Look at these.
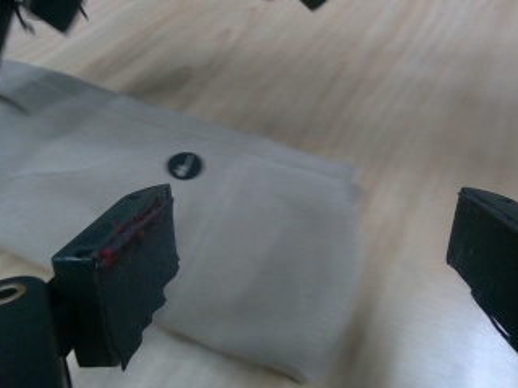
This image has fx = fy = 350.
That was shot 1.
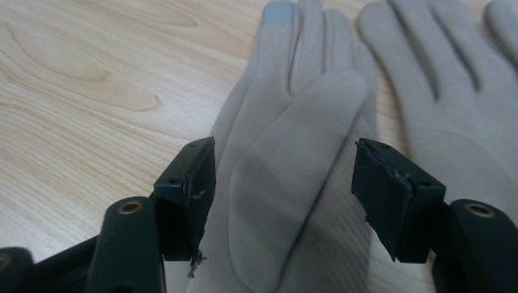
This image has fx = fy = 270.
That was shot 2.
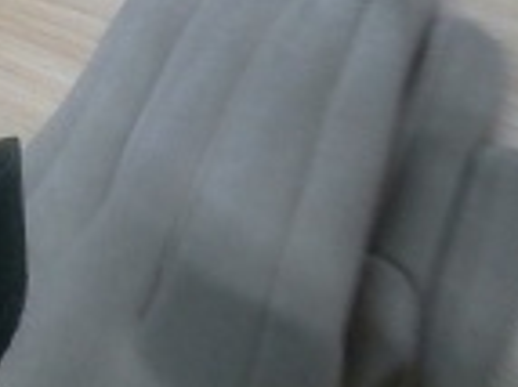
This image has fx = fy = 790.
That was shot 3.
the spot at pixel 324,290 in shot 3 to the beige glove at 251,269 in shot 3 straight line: 0.7 in
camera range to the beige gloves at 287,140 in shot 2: 4.9 in
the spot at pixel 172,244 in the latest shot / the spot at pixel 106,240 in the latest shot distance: 0.6 in
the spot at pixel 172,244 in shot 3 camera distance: 6.3 in
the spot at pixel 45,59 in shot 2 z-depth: 6.8 in
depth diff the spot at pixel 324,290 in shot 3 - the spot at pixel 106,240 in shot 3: -1.2 in
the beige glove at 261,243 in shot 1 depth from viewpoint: 6.1 in
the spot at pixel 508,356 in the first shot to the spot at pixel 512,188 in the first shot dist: 3.0 in
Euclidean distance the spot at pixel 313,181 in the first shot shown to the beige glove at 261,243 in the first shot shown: 1.6 in
